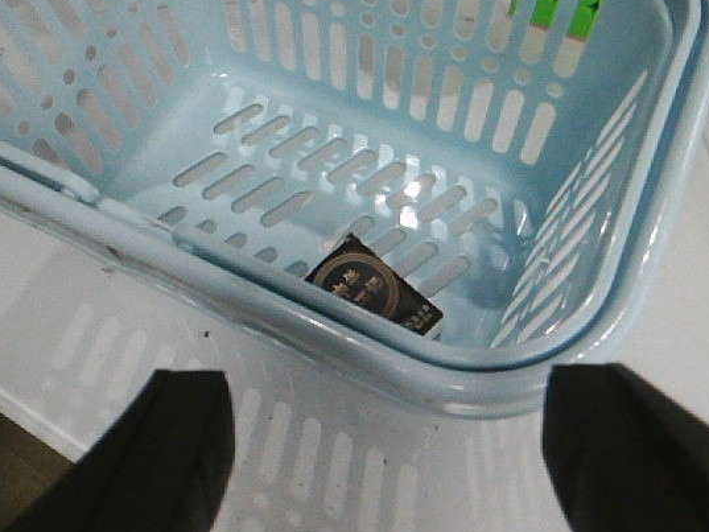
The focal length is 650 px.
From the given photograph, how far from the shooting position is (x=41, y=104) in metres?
0.348

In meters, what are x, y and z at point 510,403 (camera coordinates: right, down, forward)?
(0.044, 0.039, 0.185)

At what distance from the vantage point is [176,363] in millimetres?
383

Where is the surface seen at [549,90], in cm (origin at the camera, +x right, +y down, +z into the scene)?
(10.6, -9.5, 34.7)

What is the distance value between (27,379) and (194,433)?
32.9 cm

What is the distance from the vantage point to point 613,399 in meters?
0.100

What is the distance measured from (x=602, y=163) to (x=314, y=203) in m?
0.197

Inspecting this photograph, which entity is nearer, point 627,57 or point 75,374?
point 627,57

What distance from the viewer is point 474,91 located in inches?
14.78

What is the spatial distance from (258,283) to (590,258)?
0.109 meters

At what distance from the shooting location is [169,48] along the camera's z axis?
41.8 centimetres

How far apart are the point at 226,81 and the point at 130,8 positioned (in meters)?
0.096

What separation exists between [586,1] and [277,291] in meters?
0.215

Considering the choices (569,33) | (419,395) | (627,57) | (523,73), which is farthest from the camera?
(523,73)

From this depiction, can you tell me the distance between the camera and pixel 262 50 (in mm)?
438

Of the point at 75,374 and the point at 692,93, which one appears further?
the point at 75,374

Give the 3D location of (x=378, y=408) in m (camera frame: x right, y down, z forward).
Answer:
(0.013, 0.080, 0.369)

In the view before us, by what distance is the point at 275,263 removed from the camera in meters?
0.403

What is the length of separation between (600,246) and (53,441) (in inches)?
11.98

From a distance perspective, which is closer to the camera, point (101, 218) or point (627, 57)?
point (101, 218)

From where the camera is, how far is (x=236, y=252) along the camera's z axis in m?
0.208

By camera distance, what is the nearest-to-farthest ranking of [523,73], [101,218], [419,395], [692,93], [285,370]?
1. [419,395]
2. [101,218]
3. [692,93]
4. [523,73]
5. [285,370]

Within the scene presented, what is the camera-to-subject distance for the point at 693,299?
1.296ft
